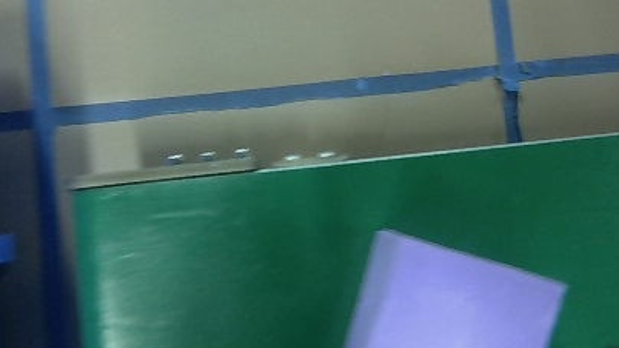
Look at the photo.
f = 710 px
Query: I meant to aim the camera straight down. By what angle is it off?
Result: 1 degree.
